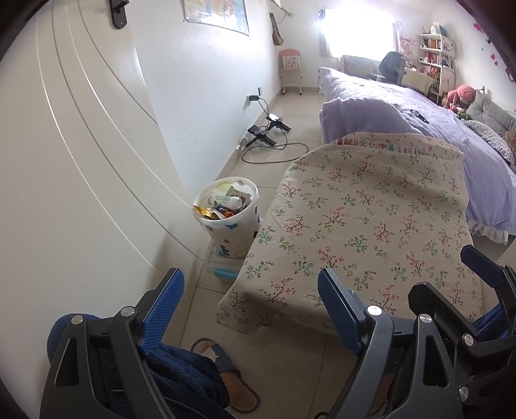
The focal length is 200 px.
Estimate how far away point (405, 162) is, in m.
0.401
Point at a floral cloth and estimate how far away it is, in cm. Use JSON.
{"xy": [371, 207], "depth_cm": 43.2}
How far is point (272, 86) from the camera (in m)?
2.133
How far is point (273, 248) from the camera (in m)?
0.395
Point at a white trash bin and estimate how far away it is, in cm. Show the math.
Position in the image: (233, 234)
Edge pixels: (208, 233), (258, 199)
Size in the image = √((258 − 208)² + (233 − 199)²) = 60 px
True size ≈ 16.7 cm
Depth = focal length × true size ÷ size in the image = 200 × 16.7 ÷ 60 = 55.7 cm
